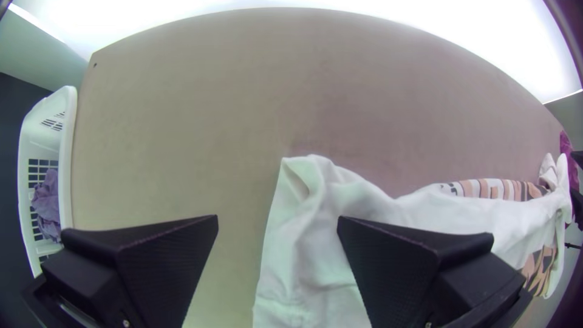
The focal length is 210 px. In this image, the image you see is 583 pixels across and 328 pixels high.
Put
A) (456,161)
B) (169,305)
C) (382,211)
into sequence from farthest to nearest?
1. (456,161)
2. (382,211)
3. (169,305)

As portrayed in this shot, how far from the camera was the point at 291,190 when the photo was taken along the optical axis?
13.2cm

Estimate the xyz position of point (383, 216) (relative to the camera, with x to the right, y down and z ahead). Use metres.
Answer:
(0.061, 0.028, 0.106)

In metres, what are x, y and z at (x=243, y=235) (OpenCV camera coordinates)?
(-0.025, 0.051, 0.152)

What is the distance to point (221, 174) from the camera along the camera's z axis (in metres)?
0.155

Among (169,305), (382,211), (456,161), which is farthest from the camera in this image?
(456,161)

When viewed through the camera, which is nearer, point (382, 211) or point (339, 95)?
point (382, 211)

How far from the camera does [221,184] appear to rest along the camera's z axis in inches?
6.08

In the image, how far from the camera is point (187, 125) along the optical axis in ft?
0.518

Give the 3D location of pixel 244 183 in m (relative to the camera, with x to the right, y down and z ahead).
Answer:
(-0.024, 0.011, 0.153)

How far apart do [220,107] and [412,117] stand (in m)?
0.159

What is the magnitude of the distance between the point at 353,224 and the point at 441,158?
0.415ft

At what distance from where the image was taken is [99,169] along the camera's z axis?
164mm

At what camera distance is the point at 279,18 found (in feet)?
0.515

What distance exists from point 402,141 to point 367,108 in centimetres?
4.0

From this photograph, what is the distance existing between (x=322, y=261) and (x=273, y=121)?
0.336ft

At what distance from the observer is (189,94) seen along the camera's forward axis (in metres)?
0.159

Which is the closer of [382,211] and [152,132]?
[382,211]

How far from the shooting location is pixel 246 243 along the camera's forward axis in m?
0.152

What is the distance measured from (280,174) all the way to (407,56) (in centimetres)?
16.3

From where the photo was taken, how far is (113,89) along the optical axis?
166mm

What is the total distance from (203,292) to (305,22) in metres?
0.257
